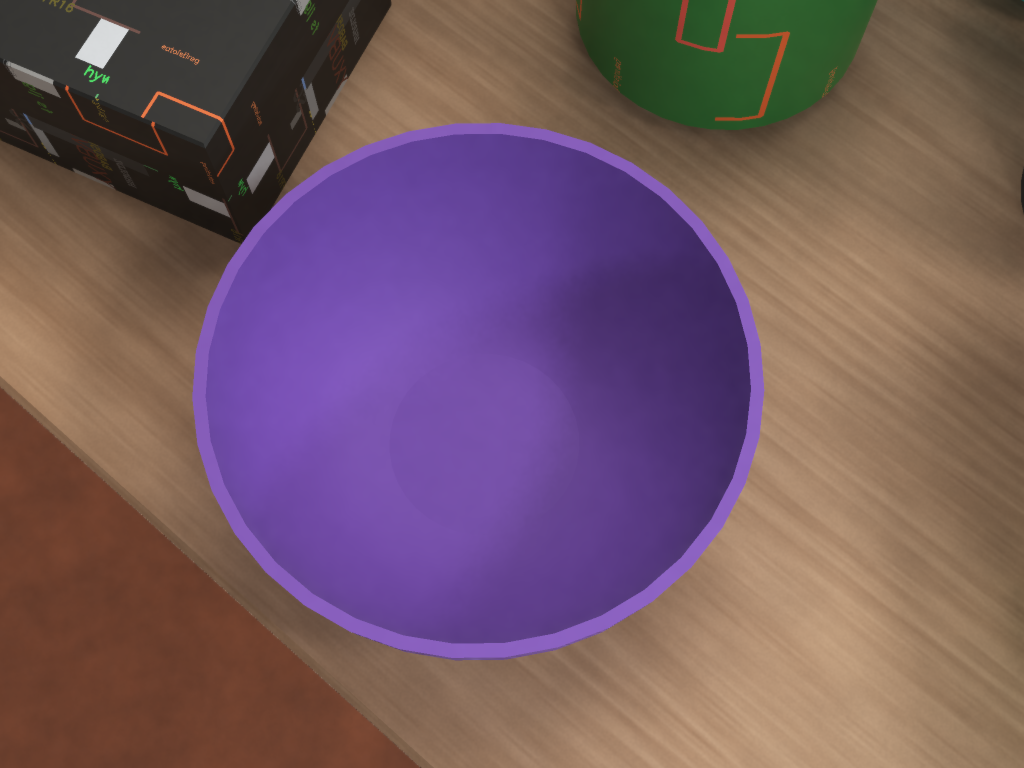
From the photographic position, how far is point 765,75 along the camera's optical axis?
1.169 ft

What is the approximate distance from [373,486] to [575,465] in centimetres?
5.3

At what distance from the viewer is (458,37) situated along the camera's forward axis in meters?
0.40

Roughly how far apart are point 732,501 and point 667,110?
5.38 inches

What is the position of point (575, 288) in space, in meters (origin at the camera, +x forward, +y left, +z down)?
(0.353, -0.017, -0.026)

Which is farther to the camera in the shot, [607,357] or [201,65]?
[607,357]

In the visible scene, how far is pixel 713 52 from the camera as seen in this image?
1.139 feet

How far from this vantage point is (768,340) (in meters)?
0.36

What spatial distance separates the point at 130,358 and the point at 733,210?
0.573 feet

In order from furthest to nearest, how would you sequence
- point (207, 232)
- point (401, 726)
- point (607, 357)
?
1. point (207, 232)
2. point (607, 357)
3. point (401, 726)

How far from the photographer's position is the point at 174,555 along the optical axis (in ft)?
4.18

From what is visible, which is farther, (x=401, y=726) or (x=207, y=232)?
(x=207, y=232)

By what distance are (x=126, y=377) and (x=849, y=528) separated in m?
0.20

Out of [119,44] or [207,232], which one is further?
[207,232]

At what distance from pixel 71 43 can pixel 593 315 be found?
0.15 meters

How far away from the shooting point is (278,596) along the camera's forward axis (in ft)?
1.12

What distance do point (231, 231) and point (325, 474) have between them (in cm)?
7.8

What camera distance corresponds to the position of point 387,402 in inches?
13.97

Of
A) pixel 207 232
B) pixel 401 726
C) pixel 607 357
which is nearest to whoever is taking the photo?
pixel 401 726

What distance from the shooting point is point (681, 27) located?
0.34m

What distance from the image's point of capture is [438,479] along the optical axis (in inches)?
13.70

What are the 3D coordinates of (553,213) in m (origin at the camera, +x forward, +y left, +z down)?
(0.343, -0.011, -0.044)

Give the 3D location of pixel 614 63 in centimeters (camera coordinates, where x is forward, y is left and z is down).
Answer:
(37.7, -2.9, -9.1)
